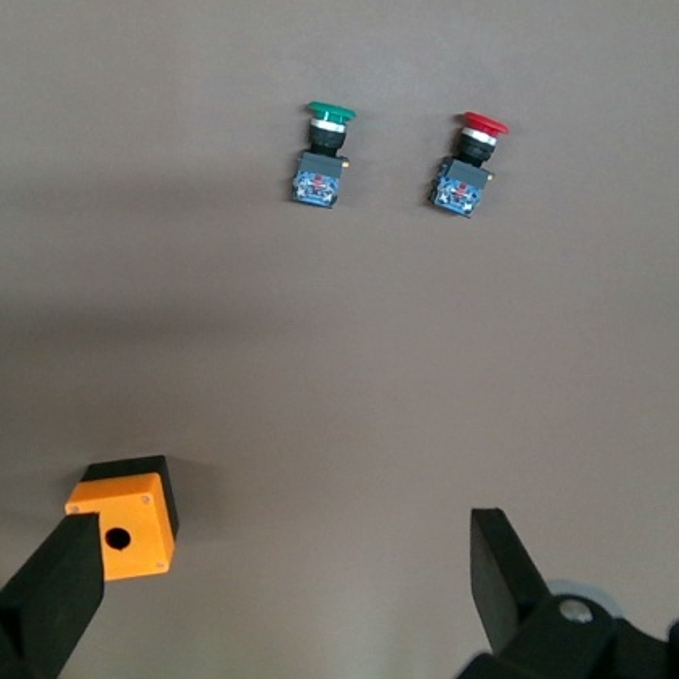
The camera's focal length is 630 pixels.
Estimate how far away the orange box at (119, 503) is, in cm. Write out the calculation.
Real size ≈ 9.5 cm
Endpoints: (114, 463), (130, 575)
Size in pixels = √((130 − 114)² + (575 − 463)²) = 113 px
Depth = focal length × real size / size in pixels = 630 × 9.5 / 113 = 53.0 cm
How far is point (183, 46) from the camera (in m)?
0.48
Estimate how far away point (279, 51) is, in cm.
48.7
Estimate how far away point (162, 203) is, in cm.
51.2
